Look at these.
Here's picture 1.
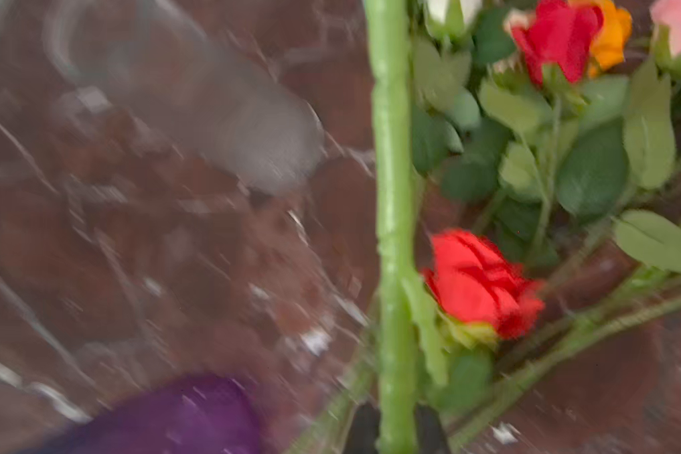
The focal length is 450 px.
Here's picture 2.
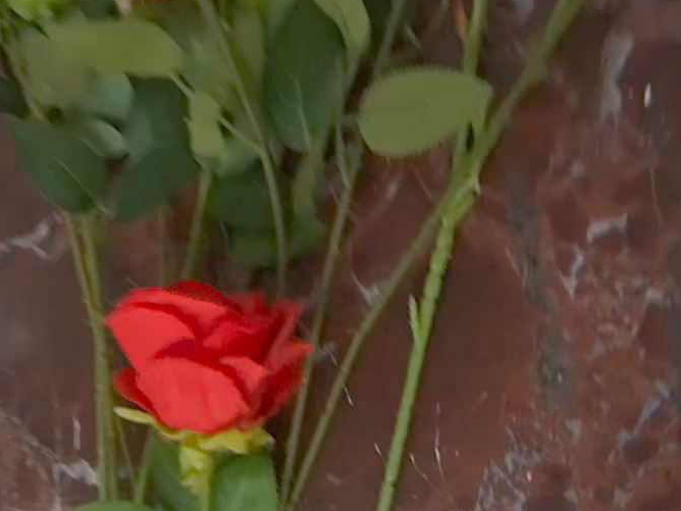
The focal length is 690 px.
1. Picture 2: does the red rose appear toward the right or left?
left
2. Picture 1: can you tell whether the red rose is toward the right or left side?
right
